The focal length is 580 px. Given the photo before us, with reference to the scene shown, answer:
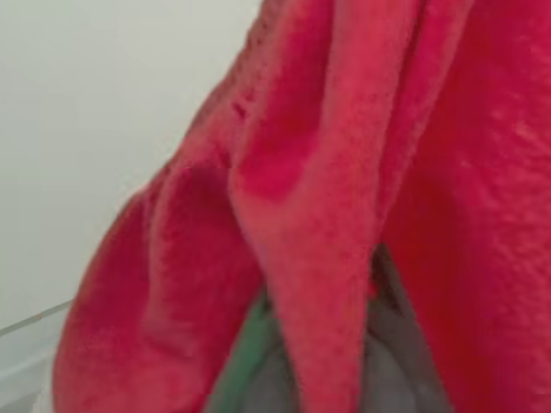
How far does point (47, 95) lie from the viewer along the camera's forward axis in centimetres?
62.2

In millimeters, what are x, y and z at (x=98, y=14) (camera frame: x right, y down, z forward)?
(-187, -204, 618)

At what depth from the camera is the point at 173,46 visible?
26.87 inches

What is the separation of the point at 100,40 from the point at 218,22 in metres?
0.145

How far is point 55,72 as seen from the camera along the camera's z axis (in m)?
0.615

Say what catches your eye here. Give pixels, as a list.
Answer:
- red garment (531, 130)

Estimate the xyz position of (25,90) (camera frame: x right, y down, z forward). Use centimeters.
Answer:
(-25.3, -11.9, 60.4)

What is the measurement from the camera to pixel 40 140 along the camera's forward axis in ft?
2.099

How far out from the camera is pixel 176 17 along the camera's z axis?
0.672m

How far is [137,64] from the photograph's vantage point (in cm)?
67.1

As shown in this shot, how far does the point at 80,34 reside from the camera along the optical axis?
61.5cm

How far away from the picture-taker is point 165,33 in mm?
671
